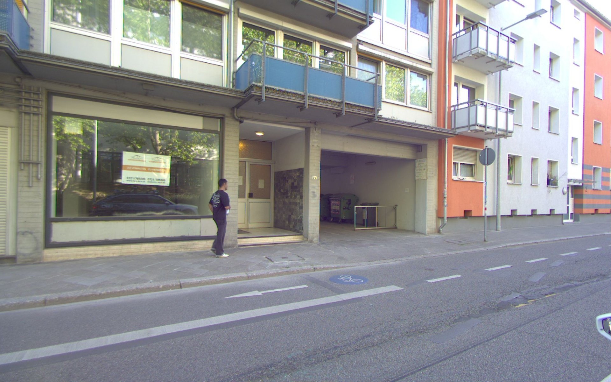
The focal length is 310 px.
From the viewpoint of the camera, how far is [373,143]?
11453 millimetres

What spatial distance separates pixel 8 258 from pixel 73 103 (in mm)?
3205

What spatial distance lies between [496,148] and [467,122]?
10.8 ft

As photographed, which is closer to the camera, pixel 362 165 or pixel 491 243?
pixel 491 243

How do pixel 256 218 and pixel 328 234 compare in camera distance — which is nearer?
pixel 328 234

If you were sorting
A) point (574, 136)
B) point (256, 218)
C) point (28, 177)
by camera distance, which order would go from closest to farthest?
1. point (28, 177)
2. point (256, 218)
3. point (574, 136)

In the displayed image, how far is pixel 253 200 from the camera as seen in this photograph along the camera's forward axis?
11.2 meters

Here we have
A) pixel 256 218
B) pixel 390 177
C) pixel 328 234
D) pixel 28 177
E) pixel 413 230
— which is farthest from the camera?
pixel 390 177

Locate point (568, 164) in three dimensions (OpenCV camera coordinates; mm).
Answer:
(15035, -1582, 18090)

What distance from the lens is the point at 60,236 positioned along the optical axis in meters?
6.55

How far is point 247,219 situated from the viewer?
11.1 meters

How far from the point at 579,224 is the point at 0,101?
23.2m

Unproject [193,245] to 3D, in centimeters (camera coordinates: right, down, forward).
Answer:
(-286, 125, 784)

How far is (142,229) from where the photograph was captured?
732cm

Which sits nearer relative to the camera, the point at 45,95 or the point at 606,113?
the point at 45,95

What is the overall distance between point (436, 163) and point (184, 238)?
31.4ft

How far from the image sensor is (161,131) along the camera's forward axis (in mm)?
8191

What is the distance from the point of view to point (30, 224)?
6209 mm

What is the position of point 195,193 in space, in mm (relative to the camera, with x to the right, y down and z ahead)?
(-3919, 14, 10910)

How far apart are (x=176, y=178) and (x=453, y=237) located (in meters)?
12.6

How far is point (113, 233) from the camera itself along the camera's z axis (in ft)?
23.1

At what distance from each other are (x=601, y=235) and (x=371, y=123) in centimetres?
1117

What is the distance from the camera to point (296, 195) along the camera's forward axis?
9897 mm
